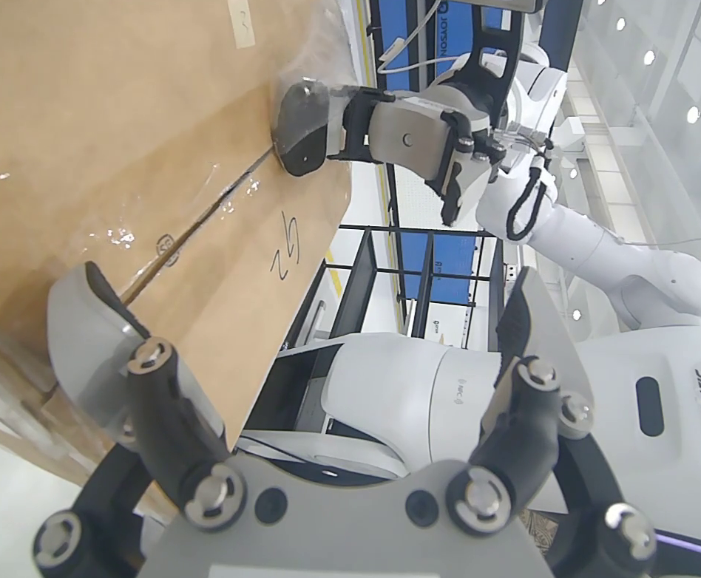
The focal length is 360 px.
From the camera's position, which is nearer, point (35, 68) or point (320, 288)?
point (35, 68)

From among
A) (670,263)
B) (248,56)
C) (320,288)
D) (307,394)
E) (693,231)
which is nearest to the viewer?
(248,56)

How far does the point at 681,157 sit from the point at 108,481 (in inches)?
215.72

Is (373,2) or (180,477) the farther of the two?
(373,2)

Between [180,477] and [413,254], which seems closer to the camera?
[180,477]

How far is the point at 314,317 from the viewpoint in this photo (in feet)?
7.068

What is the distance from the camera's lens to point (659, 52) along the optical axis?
3580 mm

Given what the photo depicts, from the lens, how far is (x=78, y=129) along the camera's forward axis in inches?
3.98

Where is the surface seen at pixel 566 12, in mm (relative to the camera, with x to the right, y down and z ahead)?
(468, -593, 684)

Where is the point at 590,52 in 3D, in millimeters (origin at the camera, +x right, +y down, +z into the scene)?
(3290, -3216, 4392)

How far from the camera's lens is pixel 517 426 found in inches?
2.95

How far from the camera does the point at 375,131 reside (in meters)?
0.227

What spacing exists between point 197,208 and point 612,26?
6.123 metres

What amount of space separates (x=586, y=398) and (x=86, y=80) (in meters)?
0.166

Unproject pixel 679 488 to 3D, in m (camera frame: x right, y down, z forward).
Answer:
(0.332, 0.202, 0.348)

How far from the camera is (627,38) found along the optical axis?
12.777ft

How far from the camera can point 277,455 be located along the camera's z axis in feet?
2.236

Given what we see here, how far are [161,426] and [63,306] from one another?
0.146ft

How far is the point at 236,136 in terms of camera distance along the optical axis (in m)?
0.175

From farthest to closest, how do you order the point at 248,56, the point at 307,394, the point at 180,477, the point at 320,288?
the point at 320,288
the point at 307,394
the point at 248,56
the point at 180,477

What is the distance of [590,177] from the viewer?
4531mm

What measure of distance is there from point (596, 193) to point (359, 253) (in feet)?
13.998

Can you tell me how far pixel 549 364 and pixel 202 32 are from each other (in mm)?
182
